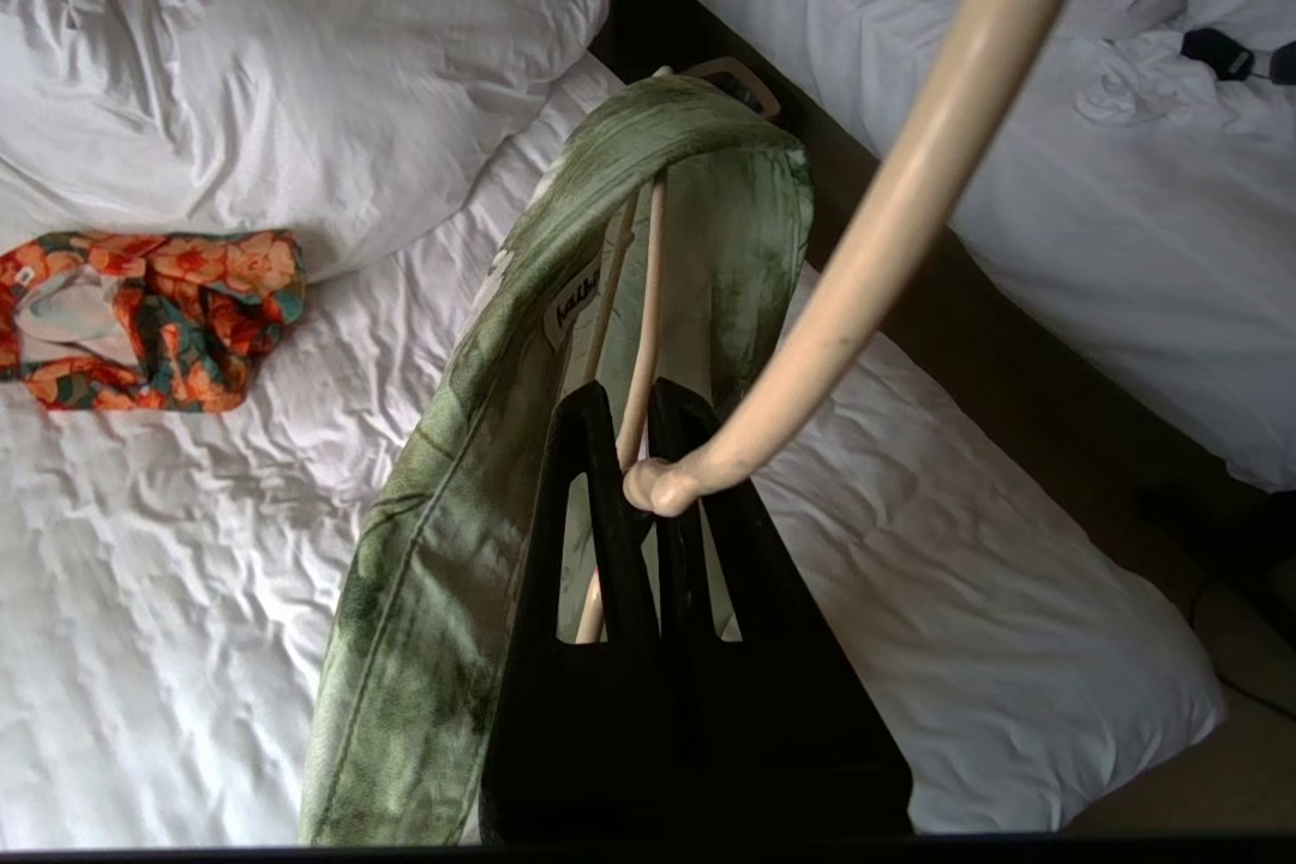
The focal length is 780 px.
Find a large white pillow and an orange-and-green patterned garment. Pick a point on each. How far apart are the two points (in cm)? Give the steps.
Large white pillow: at (191, 108), depth ≈ 94.5 cm
Orange-and-green patterned garment: at (136, 317), depth ≈ 94.4 cm
Offset across the image ≈ 26.6 cm
Depth offset = 94.5 - 94.4 = 0.1 cm
Total distance = √(offset across the image² + depth offset²) = √(26.6² + 0.1²) = 26.6 cm
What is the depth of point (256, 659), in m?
0.843
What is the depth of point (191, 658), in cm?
84.6
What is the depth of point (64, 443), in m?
0.999
